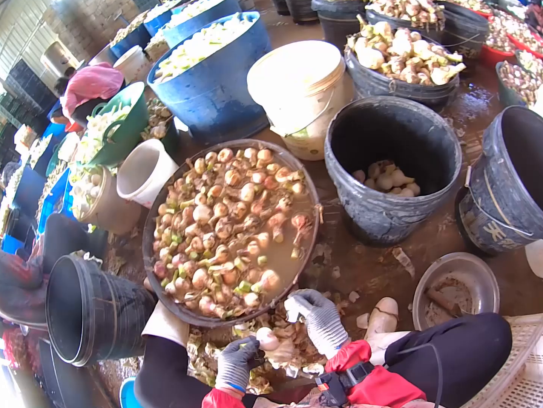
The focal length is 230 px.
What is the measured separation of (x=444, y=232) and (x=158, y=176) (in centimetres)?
105.5

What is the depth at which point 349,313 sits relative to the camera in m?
0.637

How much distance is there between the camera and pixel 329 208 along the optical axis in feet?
2.843

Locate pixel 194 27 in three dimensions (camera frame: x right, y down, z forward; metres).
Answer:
(-0.487, -1.074, 1.070)

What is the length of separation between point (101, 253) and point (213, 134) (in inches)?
37.13

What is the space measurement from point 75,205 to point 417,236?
1.417m

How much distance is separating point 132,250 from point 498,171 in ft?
4.713

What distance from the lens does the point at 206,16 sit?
104.4 cm

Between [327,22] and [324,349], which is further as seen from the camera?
[327,22]

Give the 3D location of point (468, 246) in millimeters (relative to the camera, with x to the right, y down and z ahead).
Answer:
(709, 156, 610)

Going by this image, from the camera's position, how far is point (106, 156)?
2.914 ft

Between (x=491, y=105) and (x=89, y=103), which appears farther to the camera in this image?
(x=89, y=103)

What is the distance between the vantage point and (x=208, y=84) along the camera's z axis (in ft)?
2.430

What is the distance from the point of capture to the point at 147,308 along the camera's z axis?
0.703 m

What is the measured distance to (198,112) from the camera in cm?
86.0

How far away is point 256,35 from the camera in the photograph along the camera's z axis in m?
0.720

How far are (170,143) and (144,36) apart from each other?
7.797ft

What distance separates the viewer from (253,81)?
0.683m

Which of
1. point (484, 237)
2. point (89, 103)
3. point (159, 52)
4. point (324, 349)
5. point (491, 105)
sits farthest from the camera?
point (159, 52)

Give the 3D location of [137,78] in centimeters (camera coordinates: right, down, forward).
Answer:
(-125.5, -115.6, 167.9)

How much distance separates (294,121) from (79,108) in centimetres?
205.2

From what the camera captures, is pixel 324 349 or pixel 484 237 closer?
pixel 324 349

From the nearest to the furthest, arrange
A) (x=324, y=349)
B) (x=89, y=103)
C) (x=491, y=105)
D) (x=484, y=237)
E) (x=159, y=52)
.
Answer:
(x=324, y=349) → (x=484, y=237) → (x=491, y=105) → (x=89, y=103) → (x=159, y=52)
